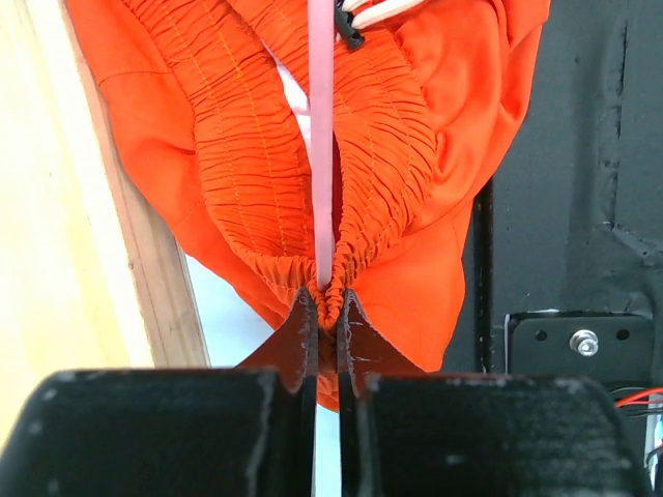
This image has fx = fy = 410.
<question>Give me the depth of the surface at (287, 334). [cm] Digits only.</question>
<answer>10.0</answer>
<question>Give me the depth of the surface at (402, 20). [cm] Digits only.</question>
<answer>17.0</answer>
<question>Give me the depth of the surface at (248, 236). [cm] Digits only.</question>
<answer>18.2</answer>
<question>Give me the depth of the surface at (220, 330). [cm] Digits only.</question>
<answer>26.3</answer>
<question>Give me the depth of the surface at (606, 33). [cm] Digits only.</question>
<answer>18.9</answer>
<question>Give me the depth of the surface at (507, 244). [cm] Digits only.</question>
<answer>21.9</answer>
